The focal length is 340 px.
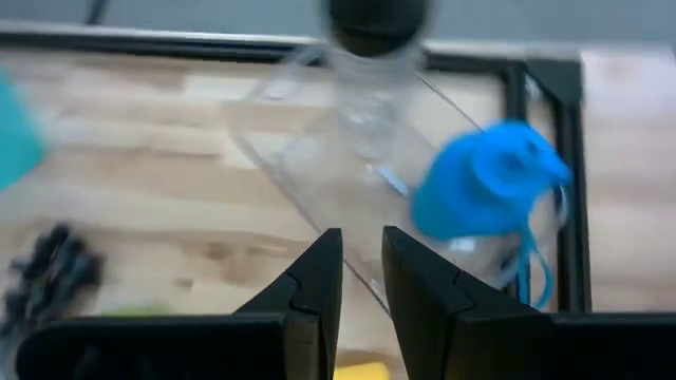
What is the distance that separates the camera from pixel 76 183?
0.421 meters

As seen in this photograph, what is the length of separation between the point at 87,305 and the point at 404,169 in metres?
0.387

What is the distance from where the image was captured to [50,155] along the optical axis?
0.433 metres

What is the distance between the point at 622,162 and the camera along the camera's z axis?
1.199ft

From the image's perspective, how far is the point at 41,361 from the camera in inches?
1.35

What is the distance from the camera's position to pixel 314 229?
381 millimetres

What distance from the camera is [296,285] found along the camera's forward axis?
6.8cm

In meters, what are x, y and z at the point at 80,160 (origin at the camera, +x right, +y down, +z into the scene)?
(-0.323, -0.035, 0.428)

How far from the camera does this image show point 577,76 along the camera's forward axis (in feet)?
1.258

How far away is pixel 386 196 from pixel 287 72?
0.201 metres

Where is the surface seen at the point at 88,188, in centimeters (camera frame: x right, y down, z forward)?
(-30.6, 0.0, 41.7)

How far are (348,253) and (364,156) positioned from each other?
0.111 meters

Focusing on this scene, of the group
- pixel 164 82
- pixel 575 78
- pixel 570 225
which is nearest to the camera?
pixel 570 225

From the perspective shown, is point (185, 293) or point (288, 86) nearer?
point (185, 293)

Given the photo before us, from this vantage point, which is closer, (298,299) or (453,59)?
(298,299)

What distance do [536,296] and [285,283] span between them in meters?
0.358

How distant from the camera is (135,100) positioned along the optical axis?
0.442 m

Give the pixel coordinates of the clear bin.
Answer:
(316, 137)

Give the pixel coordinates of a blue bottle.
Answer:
(491, 195)
